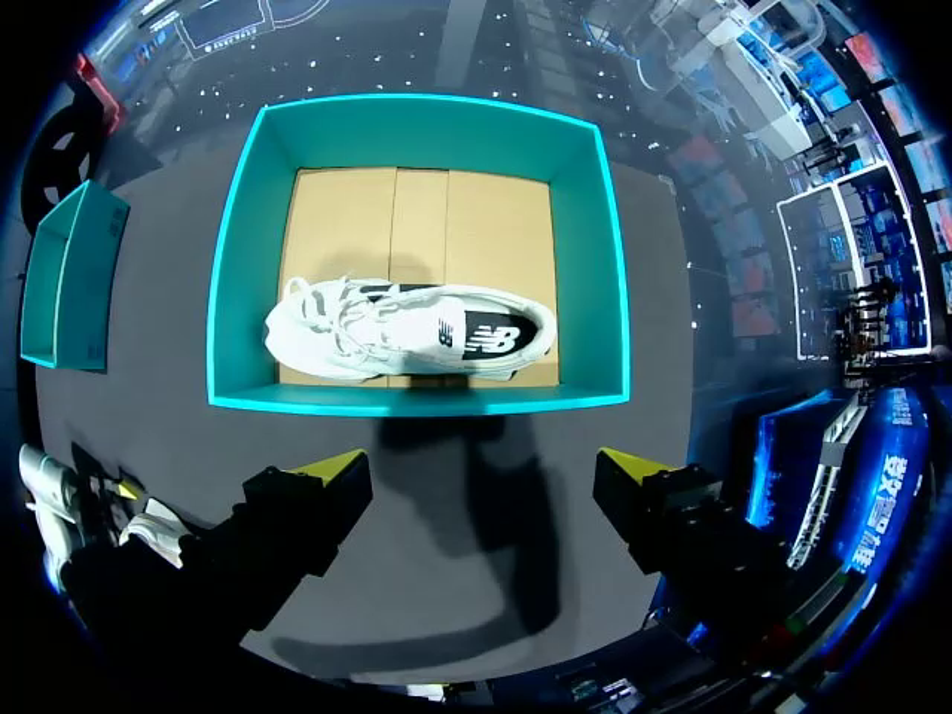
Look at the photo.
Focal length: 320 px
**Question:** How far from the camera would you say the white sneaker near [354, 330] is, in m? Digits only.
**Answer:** 0.262

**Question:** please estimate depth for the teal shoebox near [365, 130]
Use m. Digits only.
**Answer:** 0.276

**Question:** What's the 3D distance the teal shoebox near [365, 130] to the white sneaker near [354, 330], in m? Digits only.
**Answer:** 0.228

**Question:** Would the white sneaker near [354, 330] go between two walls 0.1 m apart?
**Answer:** Yes

